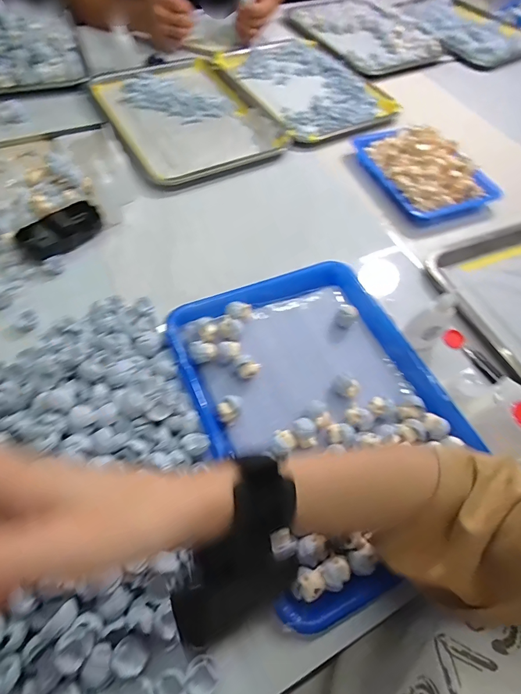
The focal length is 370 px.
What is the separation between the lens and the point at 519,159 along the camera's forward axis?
0.75 m

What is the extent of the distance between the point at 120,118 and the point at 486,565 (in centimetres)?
76.7

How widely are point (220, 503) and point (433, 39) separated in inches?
43.24

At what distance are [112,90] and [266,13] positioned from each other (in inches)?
14.82

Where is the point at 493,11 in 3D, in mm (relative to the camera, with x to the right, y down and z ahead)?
(612, -883, 964)

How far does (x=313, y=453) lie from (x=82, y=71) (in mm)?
819

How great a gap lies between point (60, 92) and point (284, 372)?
67.9 cm

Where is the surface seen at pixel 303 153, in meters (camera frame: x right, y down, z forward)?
(0.073, -0.327, 0.618)

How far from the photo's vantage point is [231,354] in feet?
1.33

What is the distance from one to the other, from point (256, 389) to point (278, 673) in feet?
0.78

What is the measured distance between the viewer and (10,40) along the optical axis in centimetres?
65.9

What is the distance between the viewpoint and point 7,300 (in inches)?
17.09

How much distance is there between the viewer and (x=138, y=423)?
347mm

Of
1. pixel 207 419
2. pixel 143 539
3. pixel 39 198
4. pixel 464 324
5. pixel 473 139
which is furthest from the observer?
pixel 473 139

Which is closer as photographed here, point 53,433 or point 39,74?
point 53,433

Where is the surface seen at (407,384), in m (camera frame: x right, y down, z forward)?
(0.165, 0.042, 0.411)

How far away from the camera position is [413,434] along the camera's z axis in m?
0.37

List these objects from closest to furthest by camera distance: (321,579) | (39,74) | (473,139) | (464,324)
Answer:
1. (321,579)
2. (464,324)
3. (39,74)
4. (473,139)

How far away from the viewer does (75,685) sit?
0.851 feet

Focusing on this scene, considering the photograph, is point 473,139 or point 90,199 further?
point 473,139

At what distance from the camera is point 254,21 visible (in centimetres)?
77.2

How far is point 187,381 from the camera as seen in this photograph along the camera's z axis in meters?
0.38

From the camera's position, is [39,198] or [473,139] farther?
[473,139]
